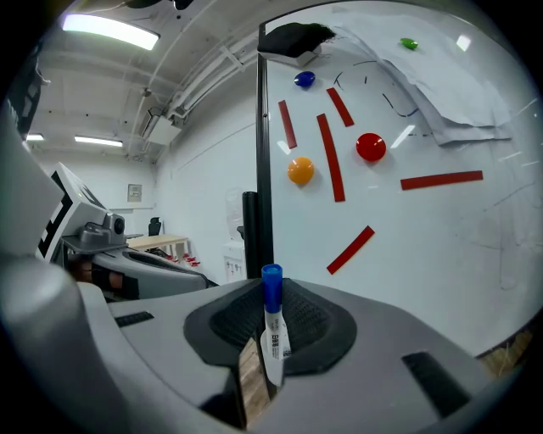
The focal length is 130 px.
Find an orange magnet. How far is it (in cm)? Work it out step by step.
Pixel: (301, 170)
Edge pixels: (287, 171), (314, 171)
Span in the image = 314 - 287 = 27 px
Real span ≈ 2.9 cm
Depth = focal length × real span / span in the image = 130 × 2.9 / 27 = 14.0 cm
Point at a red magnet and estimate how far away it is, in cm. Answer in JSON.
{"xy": [372, 147], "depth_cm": 9.5}
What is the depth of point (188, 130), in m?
2.073
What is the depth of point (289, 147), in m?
0.144
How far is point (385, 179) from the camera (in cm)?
9.8
